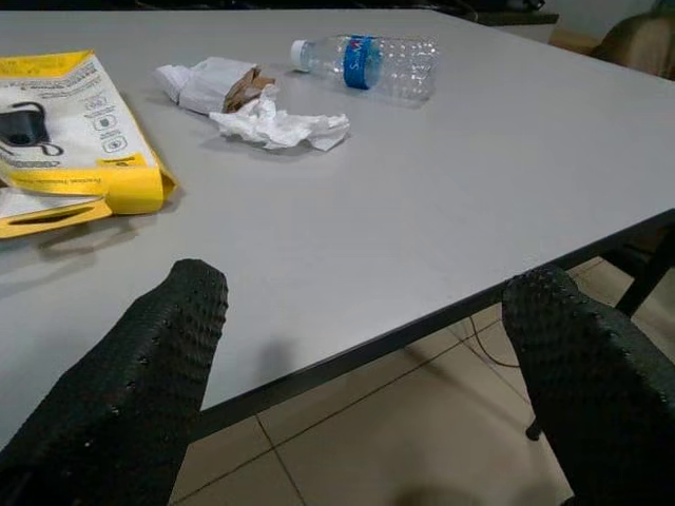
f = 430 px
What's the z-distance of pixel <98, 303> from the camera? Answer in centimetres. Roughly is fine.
Approximately 18cm.
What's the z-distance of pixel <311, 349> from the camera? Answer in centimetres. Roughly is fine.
Approximately 18cm.
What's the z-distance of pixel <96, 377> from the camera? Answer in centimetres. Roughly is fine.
Approximately 6cm.
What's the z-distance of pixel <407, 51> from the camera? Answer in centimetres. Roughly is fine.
Approximately 41cm.
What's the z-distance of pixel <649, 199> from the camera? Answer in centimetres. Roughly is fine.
Approximately 30cm.
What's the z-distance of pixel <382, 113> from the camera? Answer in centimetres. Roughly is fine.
Approximately 39cm.
